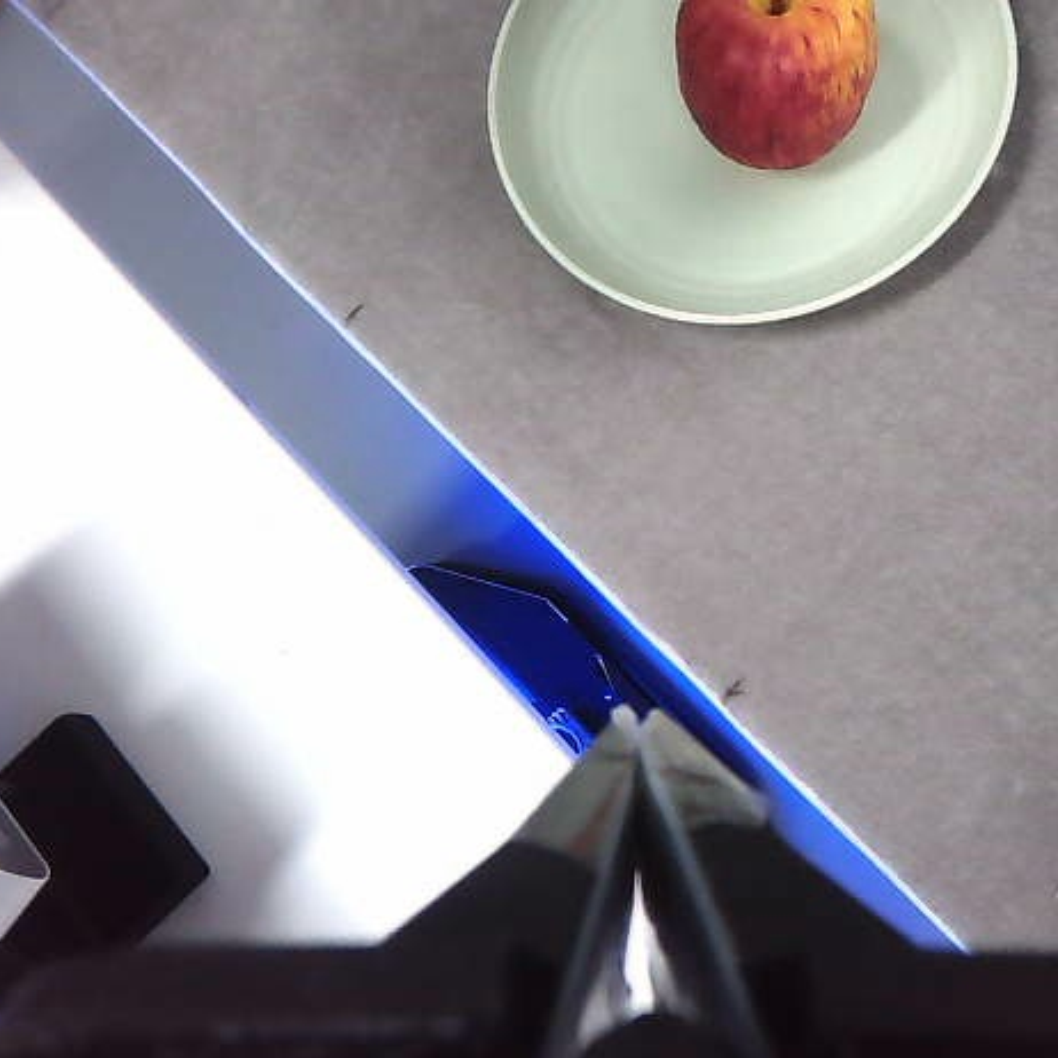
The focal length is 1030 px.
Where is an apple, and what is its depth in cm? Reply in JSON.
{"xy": [777, 76], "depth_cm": 34.8}
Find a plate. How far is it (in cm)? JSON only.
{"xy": [624, 193], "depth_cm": 42.1}
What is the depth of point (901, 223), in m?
0.389
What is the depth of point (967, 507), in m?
0.378
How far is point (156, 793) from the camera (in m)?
0.401
